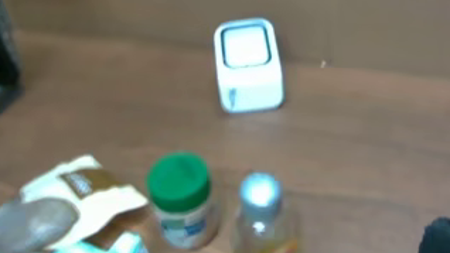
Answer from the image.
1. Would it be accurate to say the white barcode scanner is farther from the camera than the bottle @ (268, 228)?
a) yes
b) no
a
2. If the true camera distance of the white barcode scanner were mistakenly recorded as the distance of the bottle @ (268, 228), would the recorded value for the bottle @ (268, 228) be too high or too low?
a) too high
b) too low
a
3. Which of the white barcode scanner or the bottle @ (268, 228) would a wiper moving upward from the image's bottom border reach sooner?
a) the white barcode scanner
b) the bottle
b
